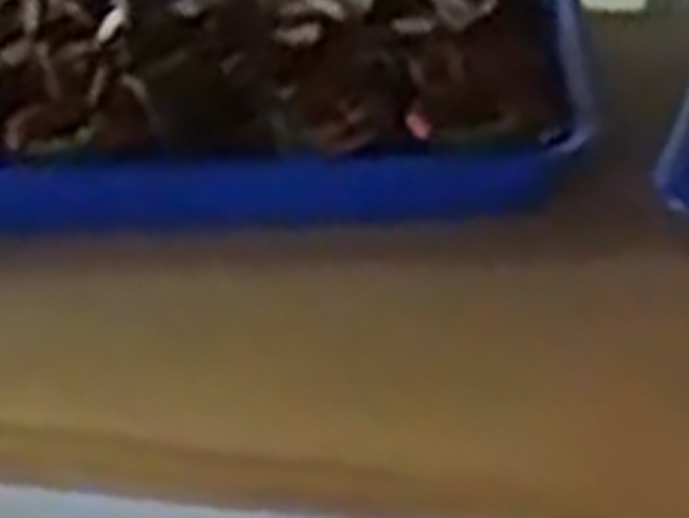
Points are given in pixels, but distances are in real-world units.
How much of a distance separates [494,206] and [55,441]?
0.182m

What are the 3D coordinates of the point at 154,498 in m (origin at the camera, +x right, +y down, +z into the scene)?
(-0.055, 0.069, 0.583)

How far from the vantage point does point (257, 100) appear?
0.742 meters

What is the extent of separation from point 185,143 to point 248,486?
19.0 cm

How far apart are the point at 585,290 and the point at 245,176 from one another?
140 mm

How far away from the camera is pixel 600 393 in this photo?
612 millimetres

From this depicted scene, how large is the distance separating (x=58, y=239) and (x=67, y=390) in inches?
3.26

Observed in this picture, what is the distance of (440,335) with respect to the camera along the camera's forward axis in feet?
2.122

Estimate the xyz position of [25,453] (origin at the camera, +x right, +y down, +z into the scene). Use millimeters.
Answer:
(-96, 59, 610)

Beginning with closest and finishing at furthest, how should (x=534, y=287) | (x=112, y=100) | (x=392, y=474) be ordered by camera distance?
(x=392, y=474) < (x=534, y=287) < (x=112, y=100)

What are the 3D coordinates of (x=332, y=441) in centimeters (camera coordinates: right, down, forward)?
(-0.4, 5.4, 60.7)

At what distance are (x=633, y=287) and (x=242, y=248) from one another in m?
0.137

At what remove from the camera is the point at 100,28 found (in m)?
0.783

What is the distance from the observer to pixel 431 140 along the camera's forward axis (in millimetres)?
722

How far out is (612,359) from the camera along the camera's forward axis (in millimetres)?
622

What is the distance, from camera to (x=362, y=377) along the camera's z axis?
2.075 ft

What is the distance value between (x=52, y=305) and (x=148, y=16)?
0.506 feet

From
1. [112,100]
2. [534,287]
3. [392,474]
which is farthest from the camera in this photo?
[112,100]

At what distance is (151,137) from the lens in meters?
0.748

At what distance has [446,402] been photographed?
61.7cm

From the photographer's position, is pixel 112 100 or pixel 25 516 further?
pixel 112 100

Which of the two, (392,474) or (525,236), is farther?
(525,236)
